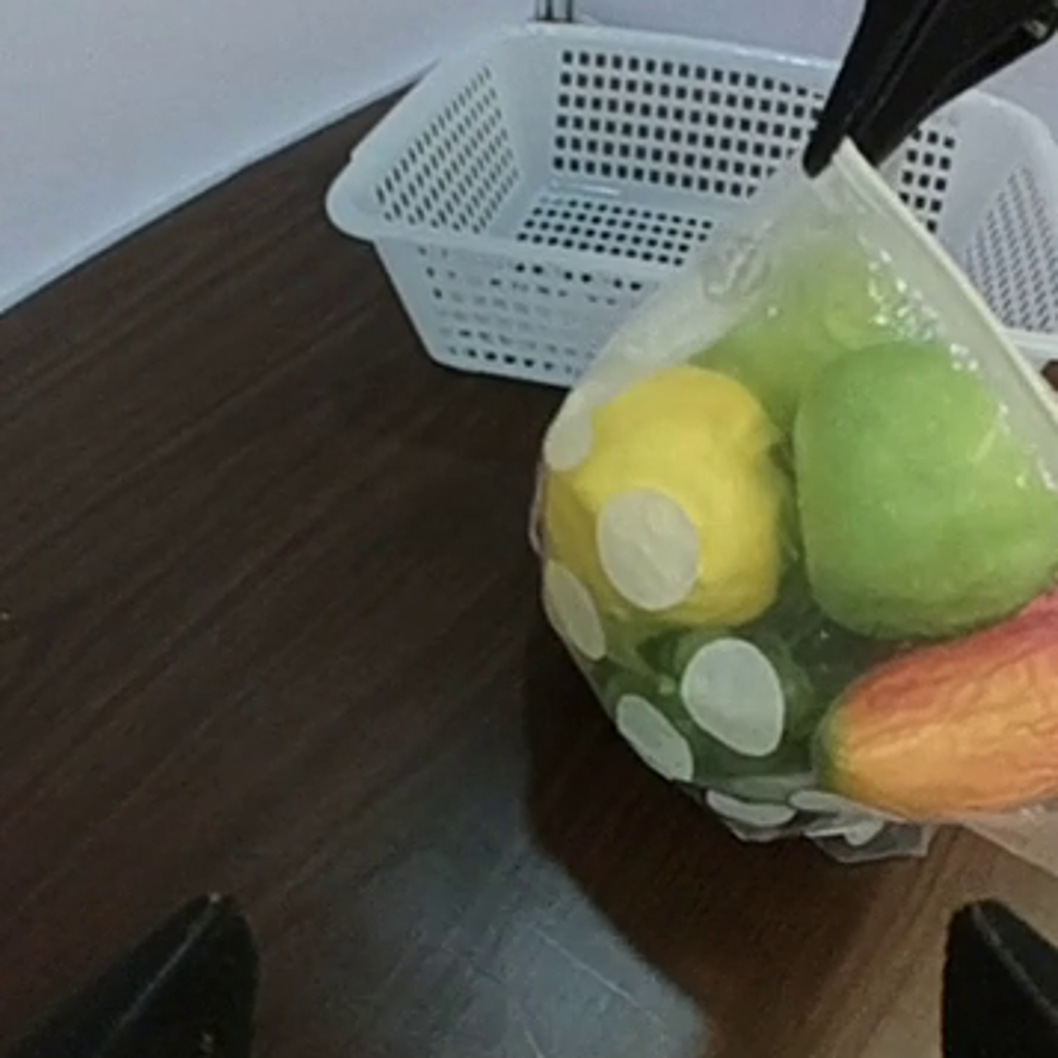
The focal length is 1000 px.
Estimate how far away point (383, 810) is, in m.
0.329
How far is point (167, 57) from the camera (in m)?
0.599
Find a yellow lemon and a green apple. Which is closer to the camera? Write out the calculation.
Yellow lemon: at (662, 502), depth ≈ 23.3 cm
Green apple: at (932, 520), depth ≈ 19.7 cm
Depths: 19.7 < 23.3
Answer: green apple
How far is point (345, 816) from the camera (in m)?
0.326
